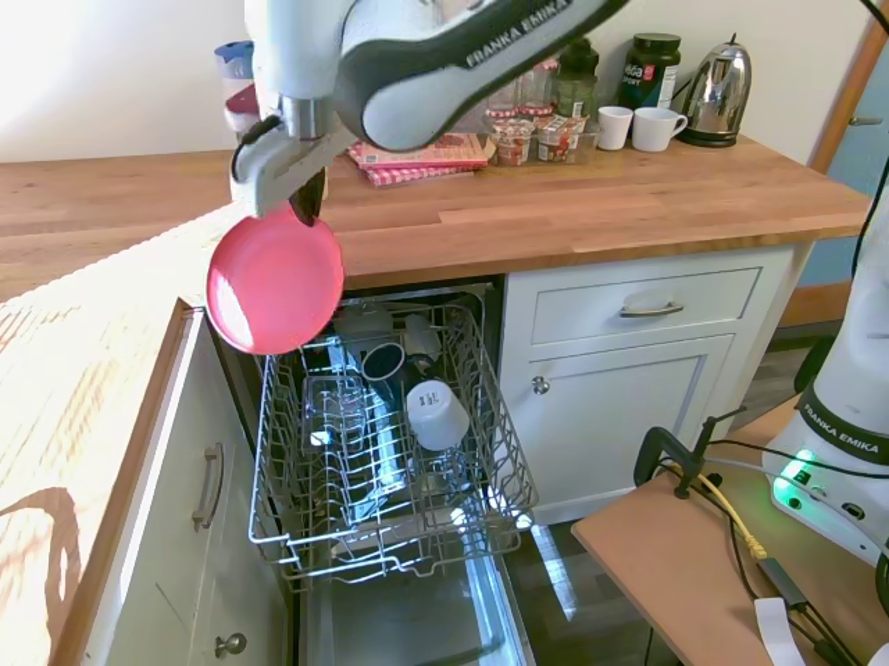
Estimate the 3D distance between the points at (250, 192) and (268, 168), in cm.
3.1
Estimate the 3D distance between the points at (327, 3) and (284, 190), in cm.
20.6
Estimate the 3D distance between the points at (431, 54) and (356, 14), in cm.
10.1
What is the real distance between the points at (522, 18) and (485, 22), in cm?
2.8
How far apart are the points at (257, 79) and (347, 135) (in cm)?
14.9
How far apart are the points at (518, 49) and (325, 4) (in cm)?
16.7
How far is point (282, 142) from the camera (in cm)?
56.2
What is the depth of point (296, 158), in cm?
60.0
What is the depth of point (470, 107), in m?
0.467
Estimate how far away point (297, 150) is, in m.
0.594
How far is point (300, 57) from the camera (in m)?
0.488
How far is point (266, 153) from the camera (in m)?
0.550
